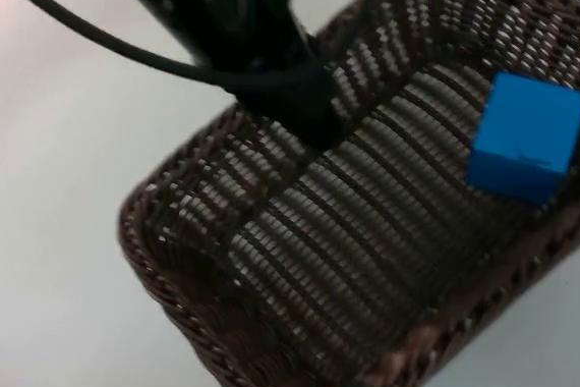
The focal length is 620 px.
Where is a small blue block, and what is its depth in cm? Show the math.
Position in the image: (532, 118)
Endpoints: (510, 196), (542, 81)
Size in the image = sqrt((542 - 510)^2 + (196 - 81)^2) = 119 px
True size ≈ 8.0 cm
Distance from the camera = focal length * true size / size in the image = 620 * 8.0 / 119 = 41.7 cm
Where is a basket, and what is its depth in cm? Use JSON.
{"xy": [310, 271], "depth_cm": 44.6}
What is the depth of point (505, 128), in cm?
39.5
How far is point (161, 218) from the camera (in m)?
0.416
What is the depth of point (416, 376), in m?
0.310
